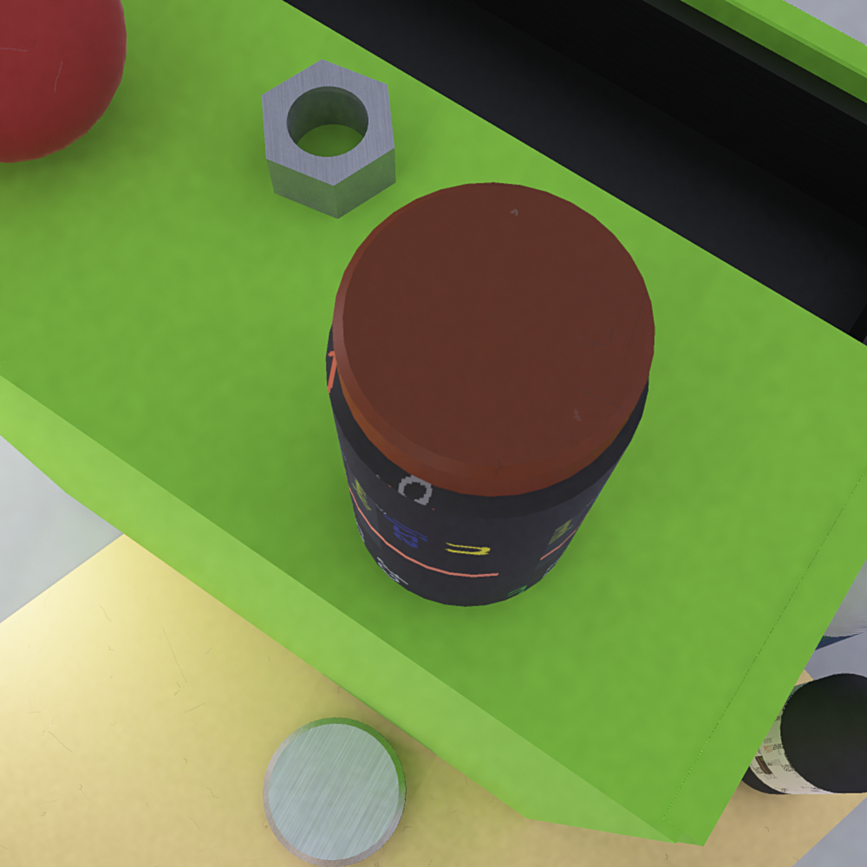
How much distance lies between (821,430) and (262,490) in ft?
0.543

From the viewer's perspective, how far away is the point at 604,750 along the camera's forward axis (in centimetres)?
30.5

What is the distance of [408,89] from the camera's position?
368mm

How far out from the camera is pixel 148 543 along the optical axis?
0.650m

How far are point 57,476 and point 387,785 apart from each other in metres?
0.263

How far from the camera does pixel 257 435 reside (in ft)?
1.085

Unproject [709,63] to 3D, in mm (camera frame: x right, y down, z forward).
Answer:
(103, -137, 419)

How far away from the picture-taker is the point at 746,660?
31.3 centimetres

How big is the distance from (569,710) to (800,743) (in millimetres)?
318

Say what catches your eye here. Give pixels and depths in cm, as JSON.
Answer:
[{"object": "jar", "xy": [485, 384], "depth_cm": 20.0}, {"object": "can", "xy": [334, 792], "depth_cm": 66.6}]

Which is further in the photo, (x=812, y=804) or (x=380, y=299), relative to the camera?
(x=812, y=804)

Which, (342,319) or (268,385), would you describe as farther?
(268,385)

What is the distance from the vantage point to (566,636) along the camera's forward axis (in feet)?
1.030

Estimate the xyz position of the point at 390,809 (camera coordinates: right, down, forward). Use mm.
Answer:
(-25, 221, 664)

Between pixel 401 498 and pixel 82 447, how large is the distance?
0.632ft

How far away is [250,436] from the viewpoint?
0.331 m

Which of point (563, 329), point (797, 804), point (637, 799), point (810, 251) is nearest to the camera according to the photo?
point (563, 329)

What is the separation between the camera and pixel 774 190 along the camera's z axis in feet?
1.469
